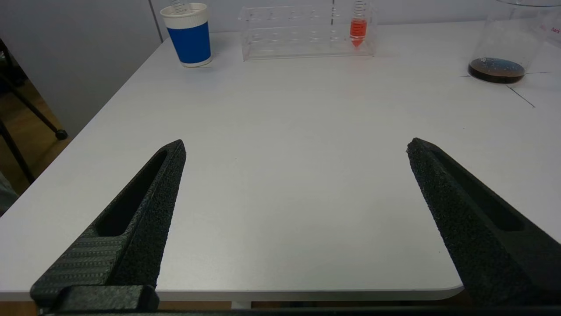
> camera to the spot at [546, 217] distance pls
[millimetres]
Roughly 238 mm.
> The spot at [328, 41] — depth, in millimetres?
It's roughly 514 mm from the lens.
> How long would a straight line from the spot at [386, 303] to the spot at [385, 160] be, in millimetres?
Just about 143 mm.
> I need to know which of the spot at [536, 215] and the spot at [106, 220] is farther from the camera.
The spot at [536, 215].
> Could you estimate how far the spot at [386, 303] is from the camera, in millimetres?
210 mm from the camera.
> Order the spot at [385, 160] and the spot at [406, 210] by distance to the camera: which is closest?
That would be the spot at [406, 210].
> distance the spot at [546, 217] and the spot at [536, 215]
[millimetres]
Approximately 7 mm.
> Give an estimate of the distance between the spot at [106, 220] and the spot at [328, 41]. [millimetres]
About 510 mm apart.
